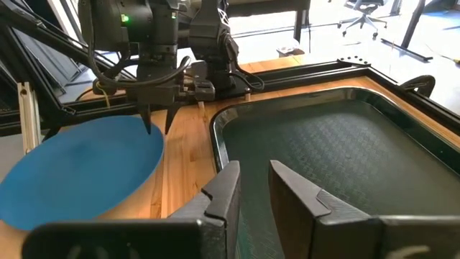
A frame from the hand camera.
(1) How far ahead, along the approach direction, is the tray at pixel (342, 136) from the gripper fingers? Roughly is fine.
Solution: 29 cm
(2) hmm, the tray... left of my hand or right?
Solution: Right
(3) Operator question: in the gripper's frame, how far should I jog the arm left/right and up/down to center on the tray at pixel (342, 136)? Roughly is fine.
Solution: Right: 18 cm and down: 10 cm
